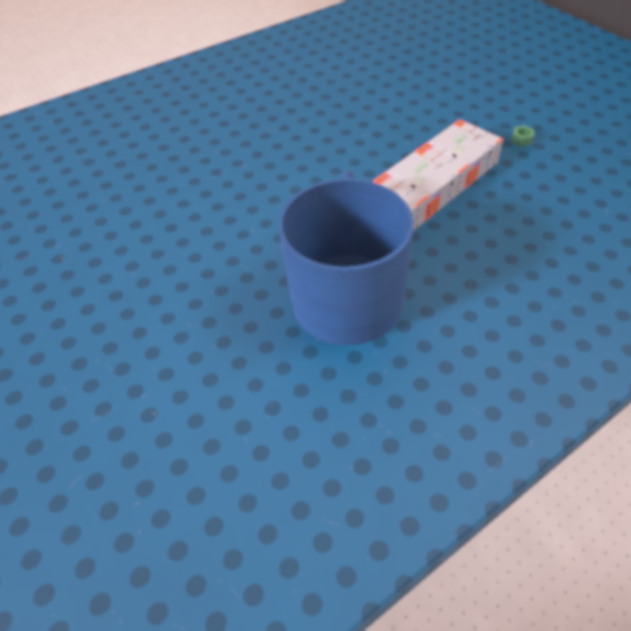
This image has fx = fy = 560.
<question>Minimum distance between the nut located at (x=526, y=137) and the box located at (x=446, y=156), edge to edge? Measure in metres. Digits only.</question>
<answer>0.037</answer>
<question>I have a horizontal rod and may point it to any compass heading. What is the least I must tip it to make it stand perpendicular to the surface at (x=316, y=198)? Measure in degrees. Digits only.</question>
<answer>1</answer>
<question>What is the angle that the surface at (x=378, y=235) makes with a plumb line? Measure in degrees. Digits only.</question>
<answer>1</answer>
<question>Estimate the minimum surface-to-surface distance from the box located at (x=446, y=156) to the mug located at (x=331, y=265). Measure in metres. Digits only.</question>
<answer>0.021</answer>
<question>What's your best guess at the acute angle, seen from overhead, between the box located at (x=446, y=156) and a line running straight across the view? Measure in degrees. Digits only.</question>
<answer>45</answer>
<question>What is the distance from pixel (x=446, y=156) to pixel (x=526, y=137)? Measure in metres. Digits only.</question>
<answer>0.102</answer>
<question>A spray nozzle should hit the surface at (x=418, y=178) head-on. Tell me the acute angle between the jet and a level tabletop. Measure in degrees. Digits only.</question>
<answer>90</answer>
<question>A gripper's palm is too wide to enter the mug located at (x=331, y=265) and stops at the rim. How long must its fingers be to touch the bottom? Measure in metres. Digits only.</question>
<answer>0.073</answer>
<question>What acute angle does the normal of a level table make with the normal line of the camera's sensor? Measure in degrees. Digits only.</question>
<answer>39</answer>
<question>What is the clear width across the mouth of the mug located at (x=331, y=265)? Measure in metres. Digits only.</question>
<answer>0.083</answer>
